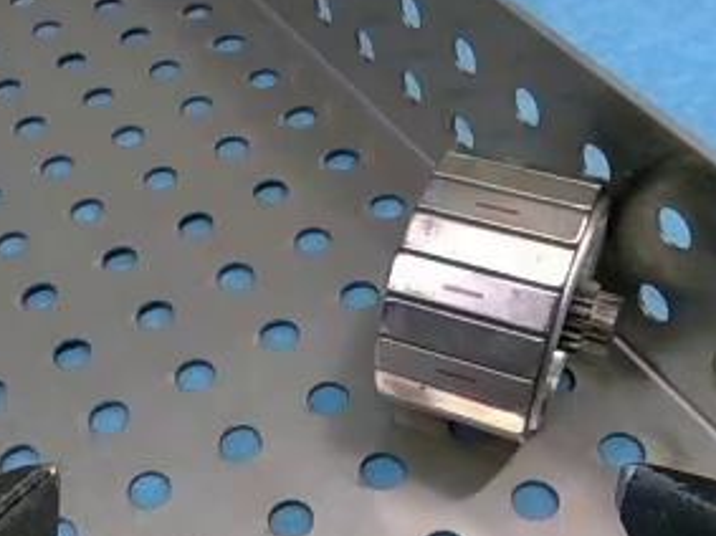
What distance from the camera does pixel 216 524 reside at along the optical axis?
0.133 m

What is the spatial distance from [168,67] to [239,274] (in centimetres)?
6.0

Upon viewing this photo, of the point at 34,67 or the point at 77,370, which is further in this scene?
the point at 34,67

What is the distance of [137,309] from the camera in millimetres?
160

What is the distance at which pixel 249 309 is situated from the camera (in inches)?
6.29

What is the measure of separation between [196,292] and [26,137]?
56mm

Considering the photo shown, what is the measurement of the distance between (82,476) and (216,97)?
0.281 feet

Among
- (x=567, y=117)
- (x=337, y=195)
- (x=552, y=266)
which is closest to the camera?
(x=552, y=266)

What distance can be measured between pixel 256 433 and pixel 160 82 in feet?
0.284

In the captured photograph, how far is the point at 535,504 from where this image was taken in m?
0.136

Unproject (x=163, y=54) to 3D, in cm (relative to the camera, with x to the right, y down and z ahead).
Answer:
(-4.0, -4.3, 20.7)

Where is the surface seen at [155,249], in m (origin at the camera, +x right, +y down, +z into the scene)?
(-0.035, -0.003, 0.169)

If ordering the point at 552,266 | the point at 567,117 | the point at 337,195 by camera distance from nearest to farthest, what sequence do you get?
the point at 552,266
the point at 567,117
the point at 337,195

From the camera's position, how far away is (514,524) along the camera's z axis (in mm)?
133

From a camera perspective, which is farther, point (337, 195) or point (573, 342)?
point (337, 195)

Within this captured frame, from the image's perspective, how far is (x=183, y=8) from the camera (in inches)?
8.55

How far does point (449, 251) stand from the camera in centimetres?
12.6

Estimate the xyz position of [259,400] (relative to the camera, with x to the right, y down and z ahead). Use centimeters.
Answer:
(-1.5, 2.0, 14.8)

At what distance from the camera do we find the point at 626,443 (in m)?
0.143

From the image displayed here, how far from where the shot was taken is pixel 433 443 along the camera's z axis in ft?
0.467

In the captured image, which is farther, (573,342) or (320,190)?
(320,190)

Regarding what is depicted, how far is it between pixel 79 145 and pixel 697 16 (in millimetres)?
117

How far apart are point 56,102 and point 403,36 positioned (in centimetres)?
7.1
